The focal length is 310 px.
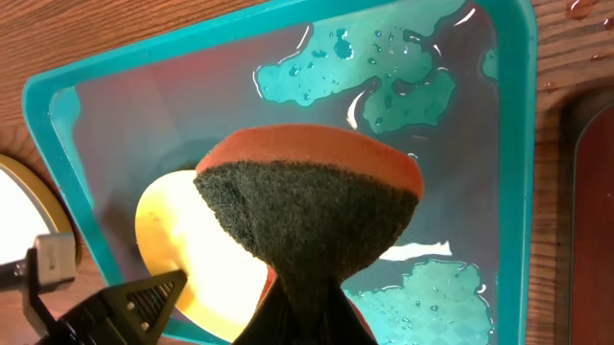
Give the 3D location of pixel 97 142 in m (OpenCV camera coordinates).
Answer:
(-0.199, -0.028, 0.297)

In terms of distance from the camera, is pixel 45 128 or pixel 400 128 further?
pixel 45 128

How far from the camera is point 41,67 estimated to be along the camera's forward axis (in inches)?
11.32

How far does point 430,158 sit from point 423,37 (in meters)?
0.07

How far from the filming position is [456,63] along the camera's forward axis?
171 millimetres

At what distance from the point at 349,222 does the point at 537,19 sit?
0.16 meters

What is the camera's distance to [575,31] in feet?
0.49

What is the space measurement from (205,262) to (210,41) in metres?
0.20

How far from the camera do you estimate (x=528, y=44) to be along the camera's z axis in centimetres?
14.9

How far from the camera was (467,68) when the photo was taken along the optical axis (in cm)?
17.1

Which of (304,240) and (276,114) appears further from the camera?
(276,114)

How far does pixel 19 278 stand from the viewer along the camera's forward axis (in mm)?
242

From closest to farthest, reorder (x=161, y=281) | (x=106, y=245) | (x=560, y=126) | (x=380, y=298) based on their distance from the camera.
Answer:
(x=560, y=126) → (x=380, y=298) → (x=161, y=281) → (x=106, y=245)

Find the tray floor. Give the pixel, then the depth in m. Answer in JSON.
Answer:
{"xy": [413, 78], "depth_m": 0.182}

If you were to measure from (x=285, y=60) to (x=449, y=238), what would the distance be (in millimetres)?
162

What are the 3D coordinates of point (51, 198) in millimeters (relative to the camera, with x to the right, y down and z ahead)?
(-285, 31, 348)

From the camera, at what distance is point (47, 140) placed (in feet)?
1.01

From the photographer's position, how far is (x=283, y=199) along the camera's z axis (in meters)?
0.07
